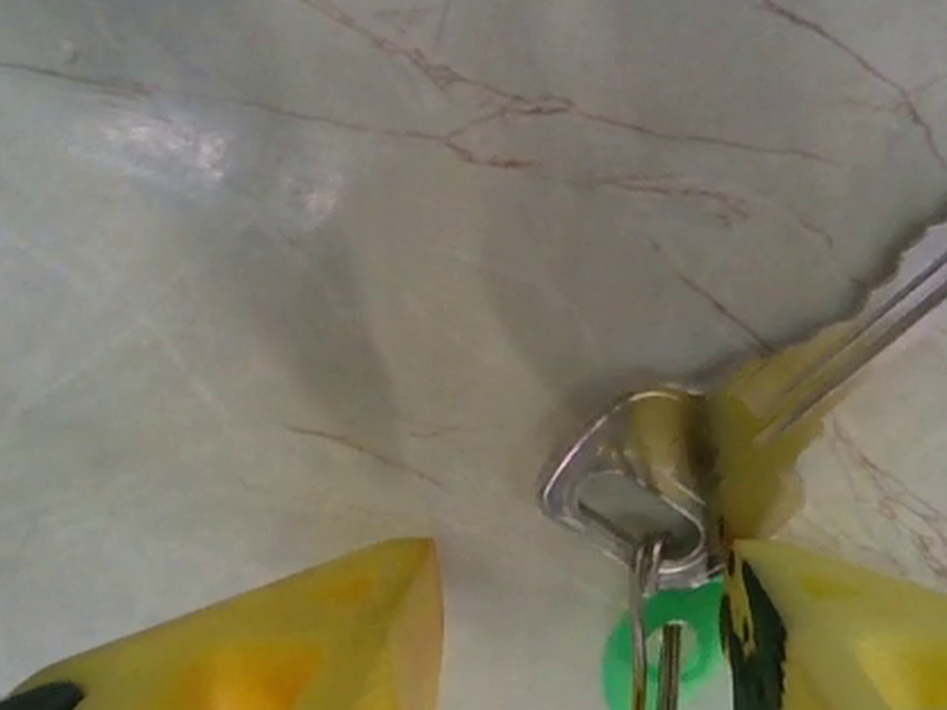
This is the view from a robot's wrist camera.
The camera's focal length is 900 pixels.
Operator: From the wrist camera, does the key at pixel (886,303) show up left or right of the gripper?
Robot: right
